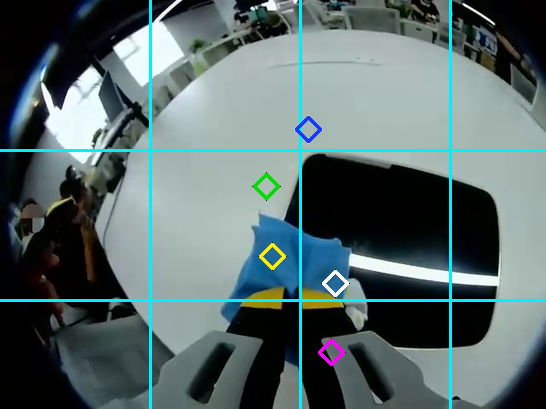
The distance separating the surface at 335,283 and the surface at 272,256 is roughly 47 millimeters.
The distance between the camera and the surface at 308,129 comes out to 208 millimeters.
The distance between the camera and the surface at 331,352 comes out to 50 millimeters.
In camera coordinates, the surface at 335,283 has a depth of 108 millimeters.
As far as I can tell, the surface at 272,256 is 121 millimeters from the camera.
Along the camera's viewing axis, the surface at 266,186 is 187 millimeters out.
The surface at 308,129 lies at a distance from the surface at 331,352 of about 221 millimeters.
